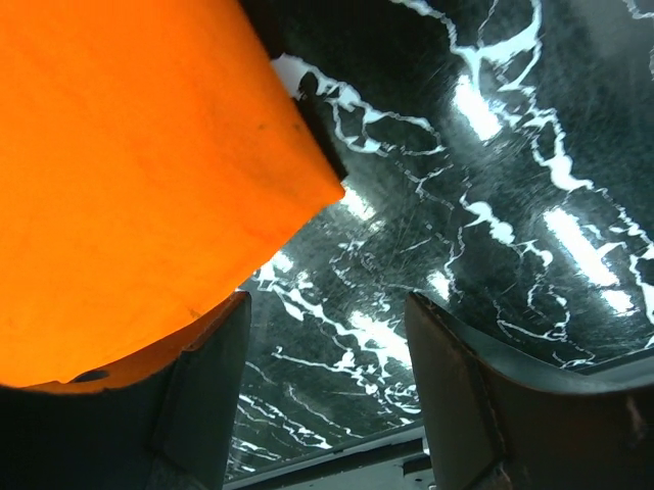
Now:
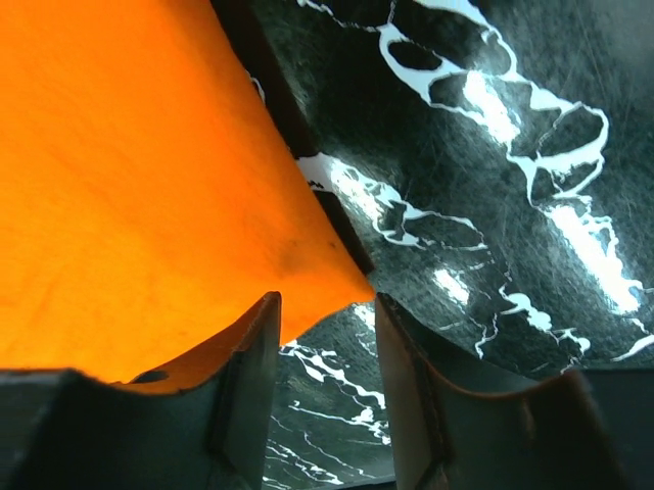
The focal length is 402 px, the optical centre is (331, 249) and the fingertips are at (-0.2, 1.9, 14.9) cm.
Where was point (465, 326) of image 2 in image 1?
[432, 243]
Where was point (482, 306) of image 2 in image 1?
[447, 219]
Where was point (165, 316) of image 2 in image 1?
[145, 242]
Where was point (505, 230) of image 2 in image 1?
[458, 130]
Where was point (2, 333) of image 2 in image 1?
out of view
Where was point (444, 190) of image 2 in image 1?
[398, 88]
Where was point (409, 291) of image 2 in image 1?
[376, 205]
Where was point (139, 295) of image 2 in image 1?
[119, 217]
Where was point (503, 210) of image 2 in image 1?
[454, 108]
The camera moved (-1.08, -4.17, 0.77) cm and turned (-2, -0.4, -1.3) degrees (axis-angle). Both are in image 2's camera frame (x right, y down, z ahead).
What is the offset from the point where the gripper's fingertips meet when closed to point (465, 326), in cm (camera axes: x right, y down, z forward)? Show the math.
In image 1: (432, 243)
Lens distortion: small
With the camera's turn undone = (432, 243) rotated by (2, 0.4, 1.3) degrees = (435, 231)
Parallax in y = 231 - 326 = -95 px
Pixels from centre = 231 - 249 = -18 px
Depth = (focal length * move down - pixels from centre * move ahead) / parallax = (402 * (-4.17) - (-18) * 0.77) / (-95) = (-1676.34 - (-13.86)) / (-95) = -1662.48 / (-95) = 17.5 cm
Right of the camera = (x - centre x) * depth / focal length = (465 - 331) * 17.5 / 402 = 5.8 cm
Down from the camera = (y - centre y) * depth / focal length = (326 - 249) * 17.5 / 402 = 3.4 cm
From the fingertips = (right, down, depth) - fingertips = (5.8, 3.4, 17.5) - (-0.2, 1.9, 14.9) = (6.0, 1.5, 2.6) cm
Between the fingers? no
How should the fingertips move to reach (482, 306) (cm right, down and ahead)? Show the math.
In image 1: (447, 219)
Lens distortion: small
With the camera's turn undone = (447, 219) rotated by (2, 0.4, 1.3) degrees = (451, 207)
Parallax in y = 207 - 306 = -99 px
Pixels from centre = 207 - 249 = -42 px
Depth = (focal length * move down - pixels from centre * move ahead) / parallax = (402 * (-4.17) - (-42) * 0.77) / (-99) = (-1676.34 - (-32.34)) / (-99) = -1644 / (-99) = 16.6 cm
Right of the camera = (x - centre x) * depth / focal length = (482 - 331) * 16.6 / 402 = 6.2 cm
Down from the camera = (y - centre y) * depth / focal length = (306 - 249) * 16.6 / 402 = 2.4 cm
From the fingertips = (right, down, depth) - fingertips = (6.2, 2.4, 16.6) - (-0.2, 1.9, 14.9) = (6.4, 0.5, 1.7) cm
Between the fingers? no
